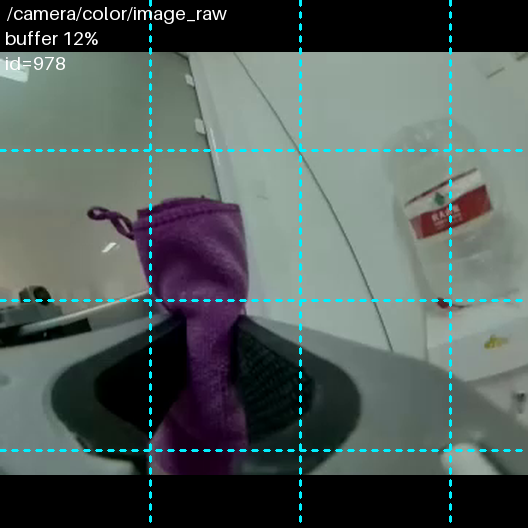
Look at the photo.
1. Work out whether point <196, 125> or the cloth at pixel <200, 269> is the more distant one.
Point <196, 125>.
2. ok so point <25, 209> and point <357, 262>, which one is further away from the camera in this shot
Point <357, 262>.
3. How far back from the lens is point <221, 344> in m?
0.109 m.
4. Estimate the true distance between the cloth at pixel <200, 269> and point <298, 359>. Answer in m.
0.060 m.
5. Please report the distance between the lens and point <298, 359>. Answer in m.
0.076 m.
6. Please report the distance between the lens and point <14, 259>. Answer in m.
0.304 m.
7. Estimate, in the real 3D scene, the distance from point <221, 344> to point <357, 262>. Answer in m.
0.811 m.
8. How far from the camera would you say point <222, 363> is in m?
0.110 m.
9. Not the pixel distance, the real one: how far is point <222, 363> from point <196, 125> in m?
0.967 m.
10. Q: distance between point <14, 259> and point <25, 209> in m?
0.130 m.
